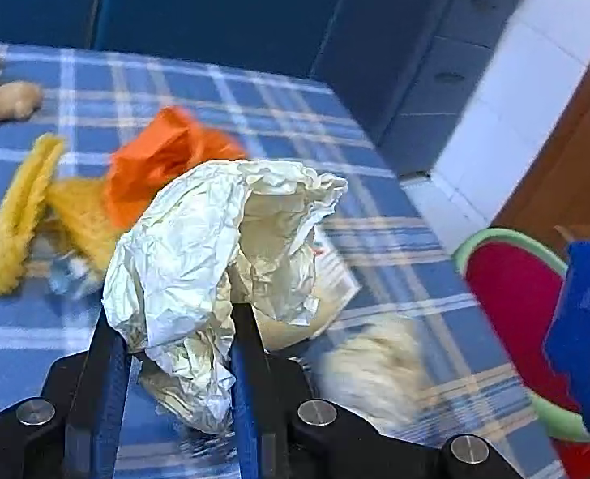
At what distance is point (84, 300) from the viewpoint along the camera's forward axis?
25.0cm

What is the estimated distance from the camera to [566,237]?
1.354 m

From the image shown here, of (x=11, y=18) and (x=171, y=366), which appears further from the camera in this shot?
(x=11, y=18)

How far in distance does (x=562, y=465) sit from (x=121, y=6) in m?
0.730

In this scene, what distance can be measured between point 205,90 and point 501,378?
1.188ft

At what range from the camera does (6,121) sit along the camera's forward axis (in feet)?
1.060

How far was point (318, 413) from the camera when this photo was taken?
8.2cm

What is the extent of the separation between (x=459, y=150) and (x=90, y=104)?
1.431 meters

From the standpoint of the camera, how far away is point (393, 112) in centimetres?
127.6

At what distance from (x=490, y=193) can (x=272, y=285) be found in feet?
5.198

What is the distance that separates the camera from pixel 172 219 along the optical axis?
0.324 ft

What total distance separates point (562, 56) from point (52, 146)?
145.5 centimetres

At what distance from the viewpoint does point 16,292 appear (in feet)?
0.766

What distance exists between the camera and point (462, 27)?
3.906ft

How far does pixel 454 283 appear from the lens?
38.9 centimetres

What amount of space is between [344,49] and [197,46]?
0.353 m

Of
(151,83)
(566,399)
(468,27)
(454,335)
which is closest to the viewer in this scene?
(454,335)

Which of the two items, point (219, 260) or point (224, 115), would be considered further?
point (224, 115)

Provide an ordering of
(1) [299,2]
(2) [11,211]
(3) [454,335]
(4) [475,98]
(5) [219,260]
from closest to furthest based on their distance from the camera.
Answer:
(5) [219,260], (2) [11,211], (3) [454,335], (1) [299,2], (4) [475,98]

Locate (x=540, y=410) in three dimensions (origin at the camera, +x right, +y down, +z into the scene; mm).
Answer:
(196, 133, 339)

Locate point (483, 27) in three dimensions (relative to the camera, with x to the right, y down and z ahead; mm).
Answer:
(563, -571, 1260)

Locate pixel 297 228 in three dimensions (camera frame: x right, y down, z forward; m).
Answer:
(0.000, -0.002, 0.115)

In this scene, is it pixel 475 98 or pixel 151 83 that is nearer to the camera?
pixel 151 83
